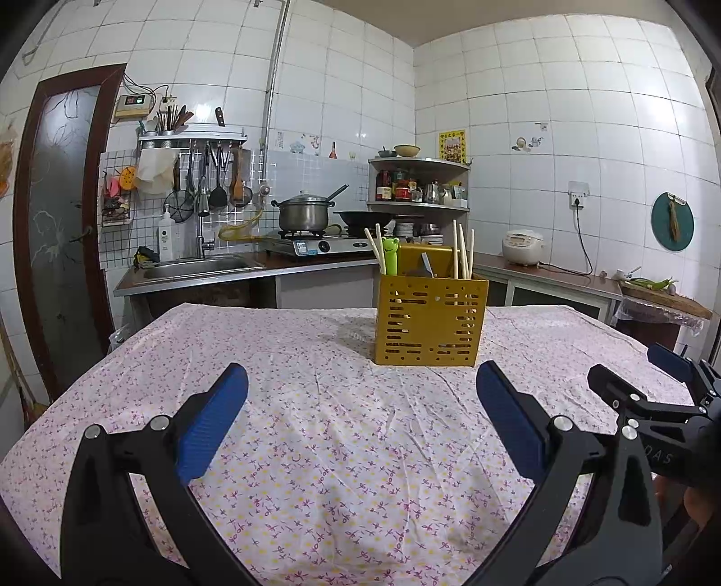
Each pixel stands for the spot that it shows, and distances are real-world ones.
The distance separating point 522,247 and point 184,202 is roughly 1.76 m.
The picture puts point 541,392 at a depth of 0.30 m.
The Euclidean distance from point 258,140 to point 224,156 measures 0.25 m.
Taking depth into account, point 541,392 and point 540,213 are 1.62 m apart.
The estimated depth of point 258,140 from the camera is 1.34 m.
